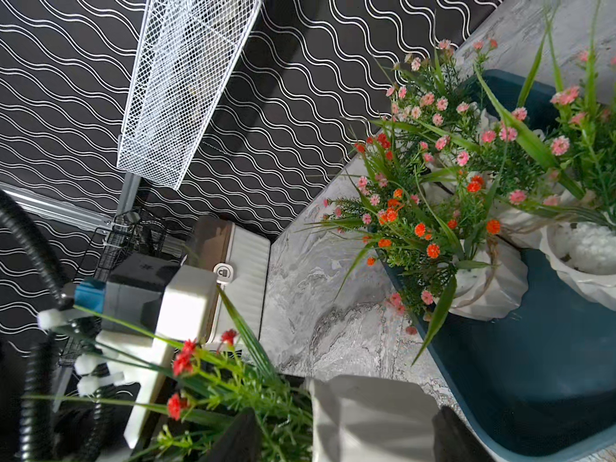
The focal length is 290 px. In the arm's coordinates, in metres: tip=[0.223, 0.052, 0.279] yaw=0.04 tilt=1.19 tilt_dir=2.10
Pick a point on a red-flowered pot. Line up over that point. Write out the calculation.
Red-flowered pot: at (372, 446)
Spot straight below the gripper: (588, 431)
Error right in the picture ≈ -0.044 m
Error up in the picture ≈ -0.007 m
Picture right, in the arm's axes = (cos(yaw), sin(yaw)) = (cos(0.04), sin(0.04)) = (0.999, 0.040)
Picture up, in the arm's axes = (-sin(yaw), cos(yaw)) = (-0.040, 0.999)
Move = error right × picture right + error up × picture up = -0.044 × (0.999, 0.040) + (-0.007) × (-0.040, 0.999) = (-0.044, -0.009) m
Target = tip + move = (0.223, 0.052) + (-0.044, -0.009) = (0.179, 0.043) m
Distance to move = √((-0.044)² + (-0.009)²) = 0.045 m
Lined up already (within 0.02 m)? 0.045 ≥ 0.02, so no
